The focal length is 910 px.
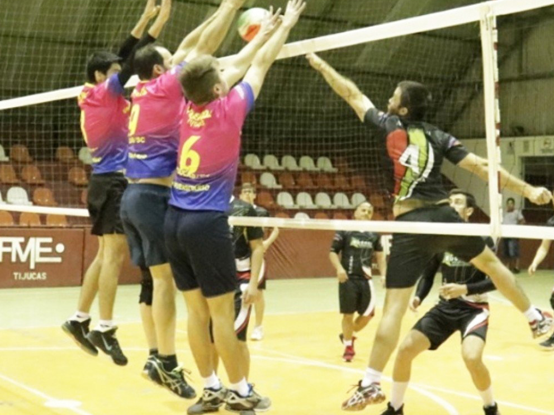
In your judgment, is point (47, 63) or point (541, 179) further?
point (541, 179)

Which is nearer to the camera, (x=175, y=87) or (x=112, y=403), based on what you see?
(x=175, y=87)

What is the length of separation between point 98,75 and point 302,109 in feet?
50.9

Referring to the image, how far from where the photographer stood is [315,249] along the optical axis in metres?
18.1

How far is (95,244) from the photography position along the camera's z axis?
15.5m

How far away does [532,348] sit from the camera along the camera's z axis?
9.86m

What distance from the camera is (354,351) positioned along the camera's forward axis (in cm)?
924

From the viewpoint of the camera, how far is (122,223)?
5805 millimetres

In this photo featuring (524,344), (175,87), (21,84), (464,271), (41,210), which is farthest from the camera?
(21,84)

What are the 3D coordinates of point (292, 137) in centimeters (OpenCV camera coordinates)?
(36, -168, 2173)

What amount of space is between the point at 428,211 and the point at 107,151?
225 cm

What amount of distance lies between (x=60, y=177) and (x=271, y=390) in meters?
11.6

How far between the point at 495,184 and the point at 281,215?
13.1 metres

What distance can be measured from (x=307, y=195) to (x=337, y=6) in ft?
14.8

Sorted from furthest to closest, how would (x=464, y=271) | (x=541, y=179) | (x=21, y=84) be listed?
(x=541, y=179), (x=21, y=84), (x=464, y=271)

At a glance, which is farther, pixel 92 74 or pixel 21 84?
pixel 21 84

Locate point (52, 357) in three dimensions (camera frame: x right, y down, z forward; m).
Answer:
(-2.14, 1.43, 8.63)

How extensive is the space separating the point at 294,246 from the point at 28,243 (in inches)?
209

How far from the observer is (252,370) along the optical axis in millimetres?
8221

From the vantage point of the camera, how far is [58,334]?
10.1 meters

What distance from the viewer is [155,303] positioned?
19.0 feet

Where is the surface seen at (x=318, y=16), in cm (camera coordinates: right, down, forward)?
(92, -426, 2018)

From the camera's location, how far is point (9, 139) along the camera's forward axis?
18.7 meters
